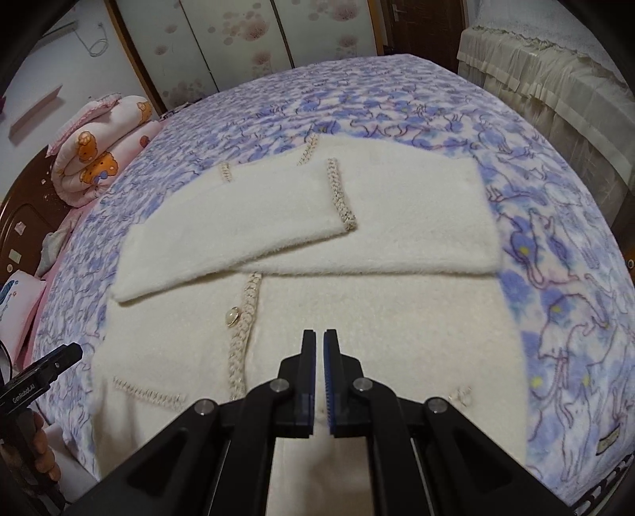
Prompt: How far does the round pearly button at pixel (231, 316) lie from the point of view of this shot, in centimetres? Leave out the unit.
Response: 23.0

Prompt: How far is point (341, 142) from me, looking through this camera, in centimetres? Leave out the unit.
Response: 36.1

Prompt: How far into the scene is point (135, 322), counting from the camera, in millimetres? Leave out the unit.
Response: 264

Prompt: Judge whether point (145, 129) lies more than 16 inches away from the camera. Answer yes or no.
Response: yes

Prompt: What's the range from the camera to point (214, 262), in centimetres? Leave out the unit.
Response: 27.5

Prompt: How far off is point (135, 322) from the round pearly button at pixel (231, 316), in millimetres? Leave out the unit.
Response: 173

